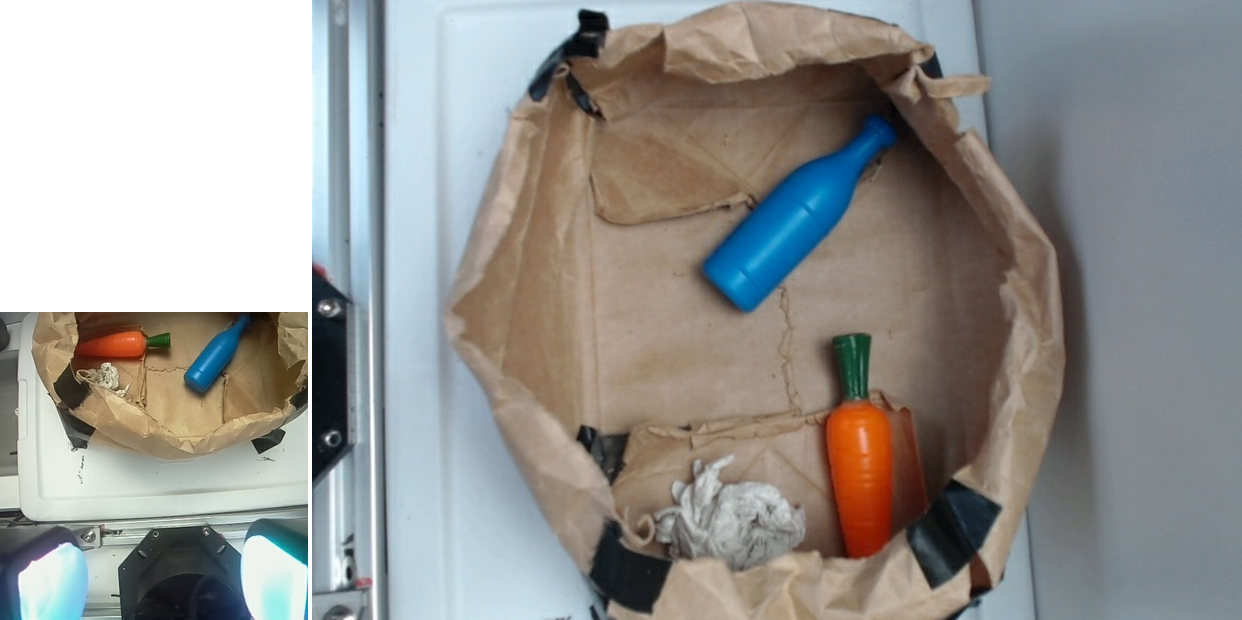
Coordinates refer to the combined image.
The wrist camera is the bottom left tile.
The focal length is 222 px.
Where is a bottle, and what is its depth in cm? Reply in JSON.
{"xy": [217, 354], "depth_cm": 25.9}
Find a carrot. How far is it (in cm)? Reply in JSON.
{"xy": [111, 345], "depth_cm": 27.0}
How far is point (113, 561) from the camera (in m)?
0.280
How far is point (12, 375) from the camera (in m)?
0.305
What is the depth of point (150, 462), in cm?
28.0
